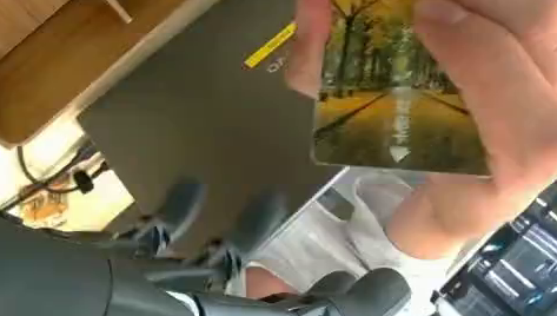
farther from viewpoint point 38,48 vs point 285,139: point 285,139
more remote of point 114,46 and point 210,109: point 210,109
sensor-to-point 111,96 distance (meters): 0.476
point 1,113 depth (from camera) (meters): 0.292
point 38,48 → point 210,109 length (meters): 0.148
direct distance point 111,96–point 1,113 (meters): 0.187
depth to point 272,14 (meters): 0.465
